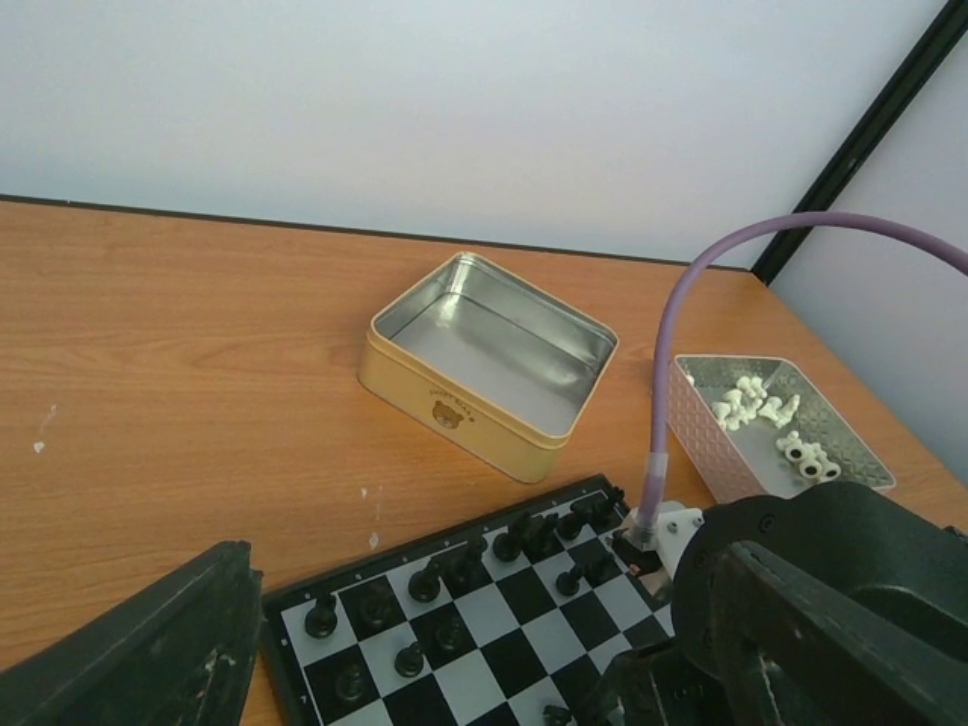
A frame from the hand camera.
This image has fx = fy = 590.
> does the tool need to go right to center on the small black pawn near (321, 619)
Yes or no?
no
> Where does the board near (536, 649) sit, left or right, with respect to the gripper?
My answer: right.
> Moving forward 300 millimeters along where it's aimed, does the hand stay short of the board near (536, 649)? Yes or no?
no
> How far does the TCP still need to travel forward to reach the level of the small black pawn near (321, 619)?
159 millimeters from the fingertips.
